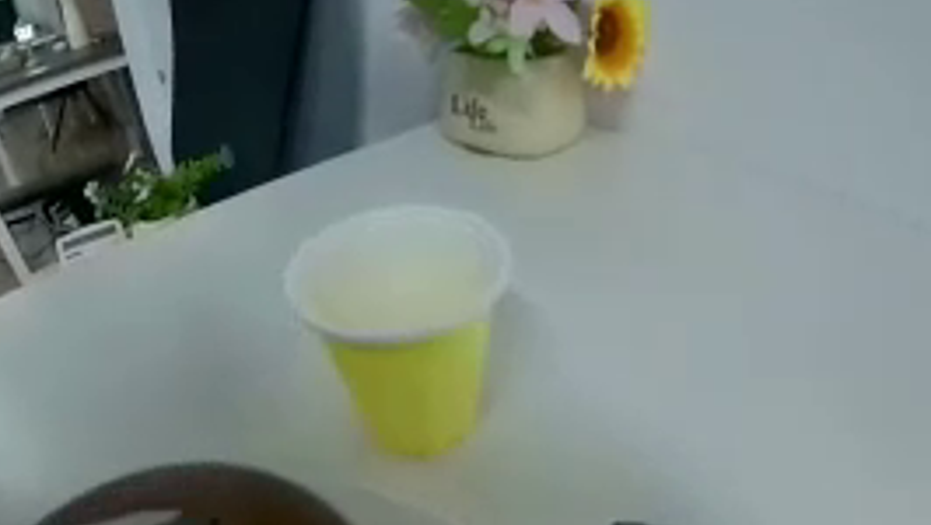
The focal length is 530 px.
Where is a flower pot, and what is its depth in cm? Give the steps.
Location: (526, 113)
Endpoints: (442, 105), (582, 105)
Size in the image = 582 − 442 = 140 px
Real size ≈ 11.6 cm
Depth = focal length × real size ÷ size in the image = 530 × 11.6 ÷ 140 = 43.9 cm
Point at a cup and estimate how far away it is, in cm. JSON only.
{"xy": [393, 288], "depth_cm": 19.3}
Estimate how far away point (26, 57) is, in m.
1.95
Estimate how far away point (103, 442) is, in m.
0.21
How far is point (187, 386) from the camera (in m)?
0.24
